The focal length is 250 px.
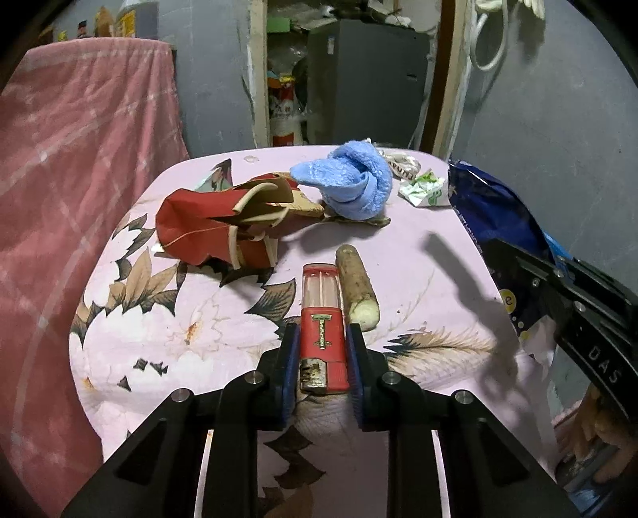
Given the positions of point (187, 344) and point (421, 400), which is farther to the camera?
point (187, 344)

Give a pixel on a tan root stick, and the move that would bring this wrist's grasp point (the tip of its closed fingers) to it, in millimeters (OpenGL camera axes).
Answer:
(357, 285), offset (21, 25, -7)

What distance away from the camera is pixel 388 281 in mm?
162

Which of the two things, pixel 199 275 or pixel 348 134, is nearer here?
pixel 199 275

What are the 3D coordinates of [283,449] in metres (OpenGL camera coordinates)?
(-0.019, -0.095, -0.102)

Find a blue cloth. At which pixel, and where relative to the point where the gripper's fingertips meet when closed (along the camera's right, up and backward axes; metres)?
(351,183), offset (0.021, 0.092, -0.026)

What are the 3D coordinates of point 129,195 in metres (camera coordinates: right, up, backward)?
(-0.275, 0.105, -0.262)

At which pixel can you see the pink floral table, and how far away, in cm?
[419,279], 16.4 cm

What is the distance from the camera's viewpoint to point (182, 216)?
5.10 inches

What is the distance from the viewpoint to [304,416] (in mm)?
110

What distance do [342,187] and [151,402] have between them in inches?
6.86

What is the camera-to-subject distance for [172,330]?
0.127 metres

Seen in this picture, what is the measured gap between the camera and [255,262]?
155 millimetres

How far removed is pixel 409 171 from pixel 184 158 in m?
0.538

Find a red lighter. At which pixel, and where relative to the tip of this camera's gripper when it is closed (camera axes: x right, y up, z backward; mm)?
[322, 315], offset (1, 11, 5)

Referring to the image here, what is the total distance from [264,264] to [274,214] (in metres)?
0.034

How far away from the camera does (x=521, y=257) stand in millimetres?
97

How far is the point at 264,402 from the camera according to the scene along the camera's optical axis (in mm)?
70

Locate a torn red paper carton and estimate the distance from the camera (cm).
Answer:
[207, 227], 12.6 cm

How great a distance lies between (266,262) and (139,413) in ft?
0.436

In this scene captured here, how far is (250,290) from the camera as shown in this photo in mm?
151

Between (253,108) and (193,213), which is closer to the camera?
(193,213)
